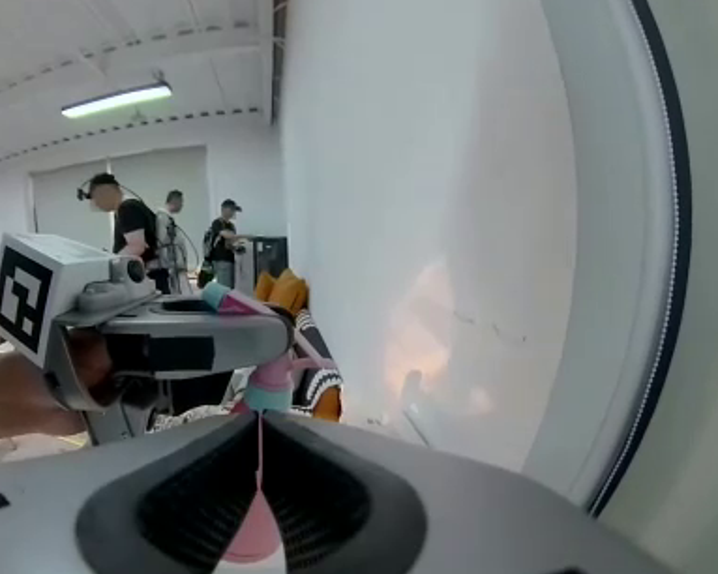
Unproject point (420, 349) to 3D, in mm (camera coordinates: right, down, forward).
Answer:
(90, 89, 419)

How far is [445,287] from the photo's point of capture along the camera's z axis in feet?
1.172

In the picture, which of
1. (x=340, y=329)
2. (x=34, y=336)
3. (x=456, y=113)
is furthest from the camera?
(x=340, y=329)

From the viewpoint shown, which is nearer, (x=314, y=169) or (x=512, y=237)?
(x=512, y=237)

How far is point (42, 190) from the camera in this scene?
6.684 feet

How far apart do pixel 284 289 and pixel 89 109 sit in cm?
244.4

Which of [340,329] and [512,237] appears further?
[340,329]

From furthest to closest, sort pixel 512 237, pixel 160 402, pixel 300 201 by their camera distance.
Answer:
pixel 300 201 > pixel 512 237 > pixel 160 402

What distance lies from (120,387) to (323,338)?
1059 mm

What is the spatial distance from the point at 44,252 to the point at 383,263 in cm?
50.0

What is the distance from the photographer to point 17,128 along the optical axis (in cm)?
140.2

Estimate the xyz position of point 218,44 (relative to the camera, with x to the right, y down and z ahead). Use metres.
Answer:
(-0.946, -1.904, 1.567)

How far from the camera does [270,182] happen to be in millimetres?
3220

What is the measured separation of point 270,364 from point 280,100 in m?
3.231

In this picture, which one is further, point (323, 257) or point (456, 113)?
point (323, 257)

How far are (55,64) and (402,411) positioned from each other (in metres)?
3.245

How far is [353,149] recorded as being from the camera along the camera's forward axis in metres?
0.643

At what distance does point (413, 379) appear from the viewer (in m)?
0.443

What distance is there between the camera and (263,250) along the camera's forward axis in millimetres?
2825

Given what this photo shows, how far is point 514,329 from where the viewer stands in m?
0.252

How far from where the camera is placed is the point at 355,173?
2.153 feet

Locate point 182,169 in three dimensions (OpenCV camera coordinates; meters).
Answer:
(-2.045, -1.436, 2.778)

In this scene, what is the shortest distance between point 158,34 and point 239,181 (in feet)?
6.129
